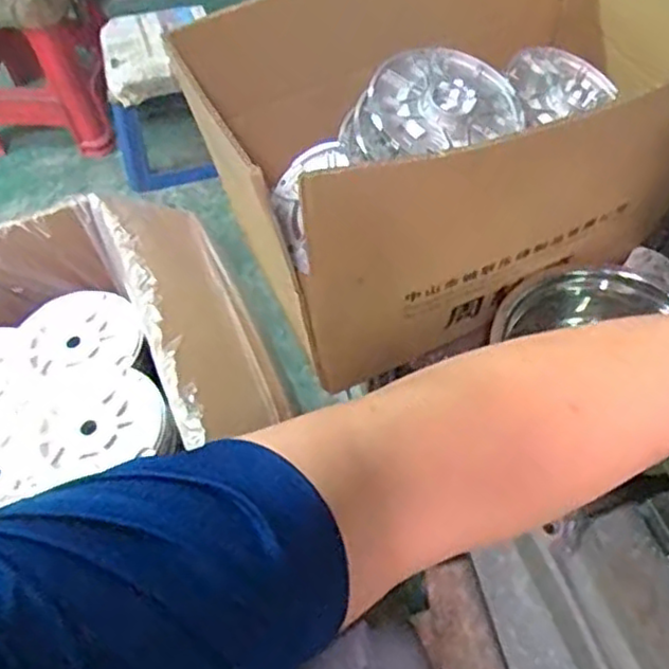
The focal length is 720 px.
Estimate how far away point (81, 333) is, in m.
0.77
